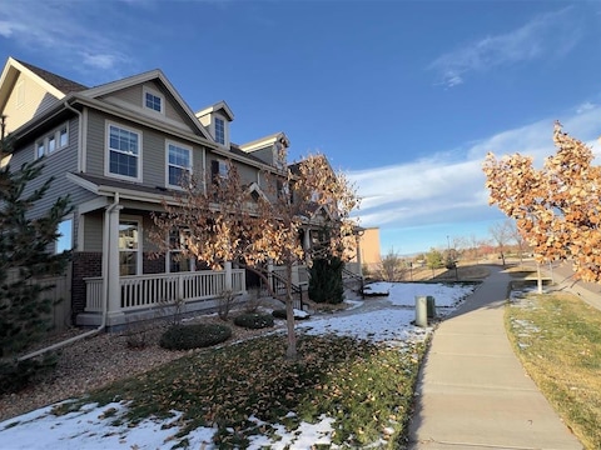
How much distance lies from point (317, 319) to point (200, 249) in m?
6.08

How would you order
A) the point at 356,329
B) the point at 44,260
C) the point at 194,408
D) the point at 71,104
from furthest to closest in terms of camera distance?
the point at 71,104
the point at 356,329
the point at 44,260
the point at 194,408

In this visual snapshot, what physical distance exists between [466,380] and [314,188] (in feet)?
13.6

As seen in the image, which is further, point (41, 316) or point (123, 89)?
point (123, 89)

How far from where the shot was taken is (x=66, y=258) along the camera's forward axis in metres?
7.11

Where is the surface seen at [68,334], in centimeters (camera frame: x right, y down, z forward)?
(-562, 268, 953)

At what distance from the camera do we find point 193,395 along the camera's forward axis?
5441 millimetres

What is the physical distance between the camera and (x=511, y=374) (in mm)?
5795

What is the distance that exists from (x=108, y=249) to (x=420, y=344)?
26.2 ft

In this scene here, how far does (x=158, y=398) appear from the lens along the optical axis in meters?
5.45

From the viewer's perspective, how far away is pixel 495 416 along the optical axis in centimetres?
433

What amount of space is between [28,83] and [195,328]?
12.2 m

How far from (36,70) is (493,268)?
37.0m

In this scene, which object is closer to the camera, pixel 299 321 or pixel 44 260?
pixel 44 260

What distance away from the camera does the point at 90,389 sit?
6313mm

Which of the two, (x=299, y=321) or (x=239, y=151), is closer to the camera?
(x=299, y=321)

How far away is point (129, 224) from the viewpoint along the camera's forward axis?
12.1 meters

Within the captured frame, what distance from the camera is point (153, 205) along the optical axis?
434 inches

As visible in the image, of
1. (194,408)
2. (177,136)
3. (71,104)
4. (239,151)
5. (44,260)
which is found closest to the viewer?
(194,408)

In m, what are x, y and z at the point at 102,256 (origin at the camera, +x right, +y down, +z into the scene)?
(-5.65, 0.92, 11.15)

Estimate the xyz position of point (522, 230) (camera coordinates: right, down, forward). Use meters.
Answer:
(3.95, 0.10, 6.21)

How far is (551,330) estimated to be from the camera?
859 cm

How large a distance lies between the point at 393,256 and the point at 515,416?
25.1 meters
